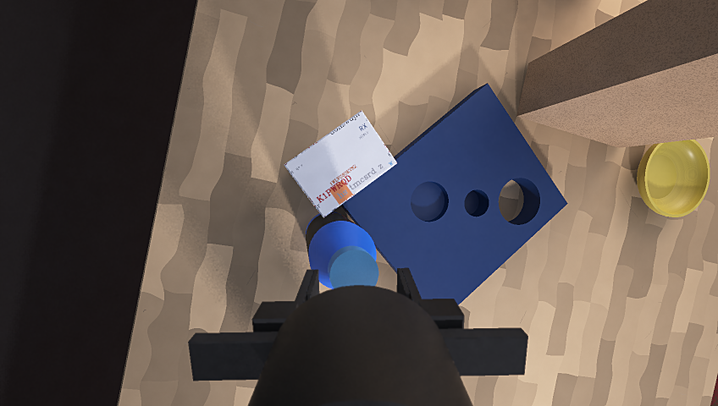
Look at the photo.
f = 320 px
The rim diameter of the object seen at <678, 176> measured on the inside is 0.096 m.
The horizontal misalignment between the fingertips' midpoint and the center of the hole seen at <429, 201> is 0.111 m.
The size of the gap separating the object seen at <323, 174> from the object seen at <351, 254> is 0.010 m.
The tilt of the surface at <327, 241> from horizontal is 68 degrees.
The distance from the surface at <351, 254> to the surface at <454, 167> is 0.194 m.
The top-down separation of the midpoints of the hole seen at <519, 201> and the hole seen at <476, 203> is 0.053 m.
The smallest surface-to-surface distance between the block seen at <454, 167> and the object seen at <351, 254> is 0.004 m.
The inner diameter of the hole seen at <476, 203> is 0.030 m.
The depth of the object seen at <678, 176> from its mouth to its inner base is 0.022 m.
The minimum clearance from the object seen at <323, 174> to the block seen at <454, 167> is 0.010 m.
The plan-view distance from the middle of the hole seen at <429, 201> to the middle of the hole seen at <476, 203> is 0.055 m.
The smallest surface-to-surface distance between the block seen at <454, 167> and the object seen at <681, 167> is 0.112 m.
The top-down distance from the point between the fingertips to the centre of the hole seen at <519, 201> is 0.216 m.
